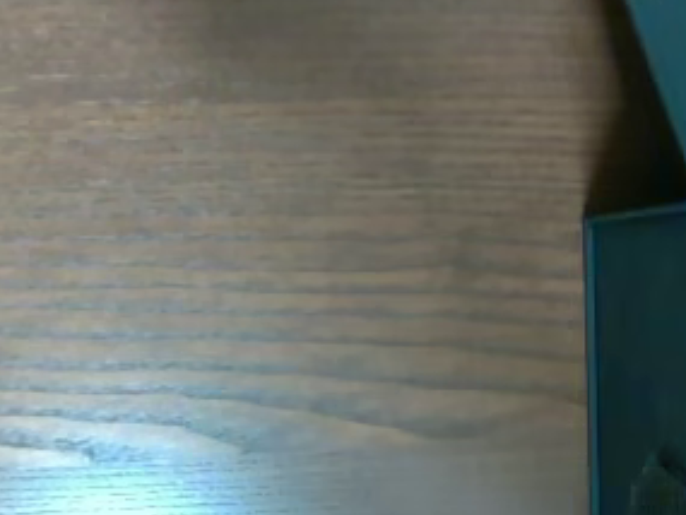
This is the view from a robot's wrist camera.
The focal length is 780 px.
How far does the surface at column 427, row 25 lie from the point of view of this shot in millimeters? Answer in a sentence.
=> Along the camera's viewing axis, the surface at column 427, row 25 is 331 mm out.
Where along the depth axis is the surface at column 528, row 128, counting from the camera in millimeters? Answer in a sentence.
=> The surface at column 528, row 128 lies at roughly 338 mm from the camera.
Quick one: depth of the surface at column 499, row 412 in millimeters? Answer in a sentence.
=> The surface at column 499, row 412 has a depth from the camera of 335 mm.
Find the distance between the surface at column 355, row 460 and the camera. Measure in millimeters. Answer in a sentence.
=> The photo places the surface at column 355, row 460 at a depth of 325 mm.
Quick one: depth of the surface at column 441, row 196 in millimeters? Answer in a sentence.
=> The surface at column 441, row 196 sits 331 mm from the camera.
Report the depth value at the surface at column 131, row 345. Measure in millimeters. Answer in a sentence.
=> The surface at column 131, row 345 sits 310 mm from the camera.
